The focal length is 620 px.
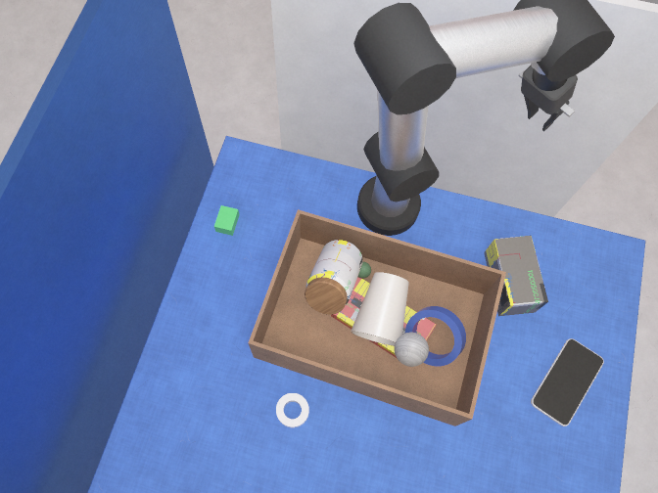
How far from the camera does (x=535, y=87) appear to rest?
40.20 inches

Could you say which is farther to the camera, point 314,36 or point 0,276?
point 314,36

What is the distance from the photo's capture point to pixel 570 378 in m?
1.144

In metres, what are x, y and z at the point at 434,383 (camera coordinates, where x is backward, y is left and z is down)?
(-1.136, -0.189, 0.248)

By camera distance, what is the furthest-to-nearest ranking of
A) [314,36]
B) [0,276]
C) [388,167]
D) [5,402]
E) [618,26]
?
[314,36] → [618,26] → [388,167] → [5,402] → [0,276]

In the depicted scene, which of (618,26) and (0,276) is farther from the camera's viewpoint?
(618,26)

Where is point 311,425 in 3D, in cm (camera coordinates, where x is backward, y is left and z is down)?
(-110.3, 3.1, 31.9)

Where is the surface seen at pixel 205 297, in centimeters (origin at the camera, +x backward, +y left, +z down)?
(-118.2, 23.9, 9.9)

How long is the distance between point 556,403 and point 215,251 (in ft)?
2.249

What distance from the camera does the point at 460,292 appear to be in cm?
120.1

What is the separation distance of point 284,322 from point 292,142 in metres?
0.954

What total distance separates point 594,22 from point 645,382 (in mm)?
1447

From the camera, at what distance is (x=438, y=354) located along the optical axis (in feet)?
3.656

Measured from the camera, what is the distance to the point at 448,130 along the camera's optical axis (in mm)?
1715

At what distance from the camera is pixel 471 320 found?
1182 millimetres

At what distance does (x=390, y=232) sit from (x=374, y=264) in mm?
71

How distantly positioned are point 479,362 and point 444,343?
120mm

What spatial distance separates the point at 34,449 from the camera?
36.67 inches

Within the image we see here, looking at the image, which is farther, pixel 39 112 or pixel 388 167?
pixel 388 167

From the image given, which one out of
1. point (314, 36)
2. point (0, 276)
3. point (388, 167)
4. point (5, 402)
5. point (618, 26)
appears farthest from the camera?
point (314, 36)

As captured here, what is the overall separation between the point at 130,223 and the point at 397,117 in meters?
0.506

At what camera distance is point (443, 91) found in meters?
0.815

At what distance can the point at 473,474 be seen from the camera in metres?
1.085
